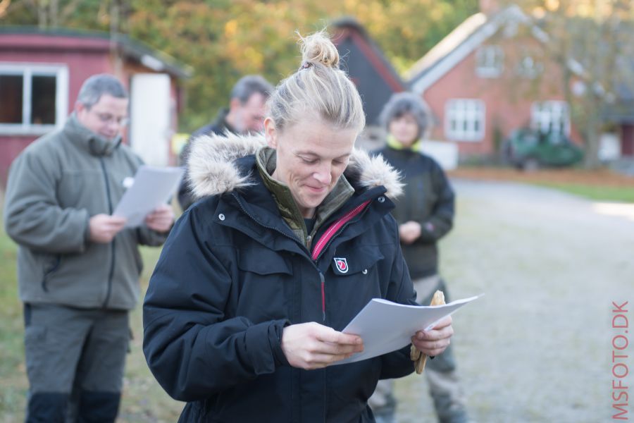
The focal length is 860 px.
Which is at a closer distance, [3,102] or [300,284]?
[300,284]

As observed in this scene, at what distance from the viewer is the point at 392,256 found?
2.90 metres

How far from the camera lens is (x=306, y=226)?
2768 millimetres

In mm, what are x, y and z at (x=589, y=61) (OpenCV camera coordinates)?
(12103, -6655, 38156)

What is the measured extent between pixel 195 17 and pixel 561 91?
23.9 metres

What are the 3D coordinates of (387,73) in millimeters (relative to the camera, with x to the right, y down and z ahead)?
(2727, -5305, 33062)

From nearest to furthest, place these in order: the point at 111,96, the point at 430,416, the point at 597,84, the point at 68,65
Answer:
the point at 111,96 < the point at 430,416 < the point at 68,65 < the point at 597,84

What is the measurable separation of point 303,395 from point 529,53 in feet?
127

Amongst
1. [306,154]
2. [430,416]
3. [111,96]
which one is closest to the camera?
[306,154]

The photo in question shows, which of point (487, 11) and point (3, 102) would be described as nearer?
point (3, 102)

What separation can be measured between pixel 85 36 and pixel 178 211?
5481mm

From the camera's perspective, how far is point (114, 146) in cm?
478

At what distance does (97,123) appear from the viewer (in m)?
4.71

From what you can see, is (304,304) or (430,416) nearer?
(304,304)

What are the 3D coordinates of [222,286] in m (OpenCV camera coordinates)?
(-0.28, 0.23, 2.58)

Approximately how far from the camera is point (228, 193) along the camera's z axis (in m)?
2.65

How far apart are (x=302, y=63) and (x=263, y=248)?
63 cm

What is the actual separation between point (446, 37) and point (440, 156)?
19.3m

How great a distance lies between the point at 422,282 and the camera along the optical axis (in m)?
5.92

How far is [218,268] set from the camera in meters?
2.59

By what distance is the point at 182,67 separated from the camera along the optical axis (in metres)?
27.9

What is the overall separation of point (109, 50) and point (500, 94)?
26730mm

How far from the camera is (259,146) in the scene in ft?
9.53
